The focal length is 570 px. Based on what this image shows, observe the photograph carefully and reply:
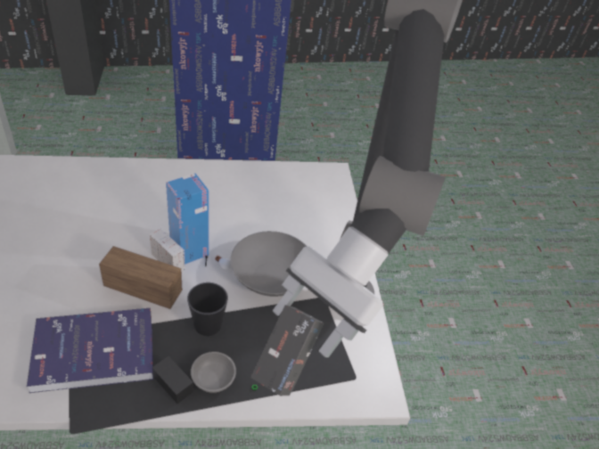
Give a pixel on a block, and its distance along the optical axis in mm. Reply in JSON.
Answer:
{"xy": [173, 379], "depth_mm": 1048}

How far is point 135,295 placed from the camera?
1.211 metres

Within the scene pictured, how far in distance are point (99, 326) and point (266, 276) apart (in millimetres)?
380

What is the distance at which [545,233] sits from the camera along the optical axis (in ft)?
8.961

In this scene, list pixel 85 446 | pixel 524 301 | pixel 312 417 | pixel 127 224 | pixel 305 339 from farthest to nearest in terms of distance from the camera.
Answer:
1. pixel 524 301
2. pixel 85 446
3. pixel 127 224
4. pixel 312 417
5. pixel 305 339

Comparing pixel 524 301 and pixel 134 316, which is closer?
pixel 134 316

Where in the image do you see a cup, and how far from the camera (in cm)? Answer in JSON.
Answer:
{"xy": [207, 303], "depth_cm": 118.5}

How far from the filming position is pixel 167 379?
104.8 cm

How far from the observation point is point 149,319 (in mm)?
1152

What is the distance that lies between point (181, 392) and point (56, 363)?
0.815 feet

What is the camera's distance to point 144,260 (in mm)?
1196

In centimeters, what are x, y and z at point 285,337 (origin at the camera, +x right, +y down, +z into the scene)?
(-1.9, 14.7, 74.2)

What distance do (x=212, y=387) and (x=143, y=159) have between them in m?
0.734

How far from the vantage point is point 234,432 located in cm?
185.3

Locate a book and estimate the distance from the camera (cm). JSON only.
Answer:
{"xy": [91, 350], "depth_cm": 108.4}

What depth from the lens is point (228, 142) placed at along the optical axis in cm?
256.6

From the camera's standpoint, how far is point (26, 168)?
1.478m

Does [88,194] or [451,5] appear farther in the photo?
[88,194]

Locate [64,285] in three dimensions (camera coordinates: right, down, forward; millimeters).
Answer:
(-516, 134, 1218)

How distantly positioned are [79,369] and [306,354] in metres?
0.533

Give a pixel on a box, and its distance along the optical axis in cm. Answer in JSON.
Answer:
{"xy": [287, 351], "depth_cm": 73.6}
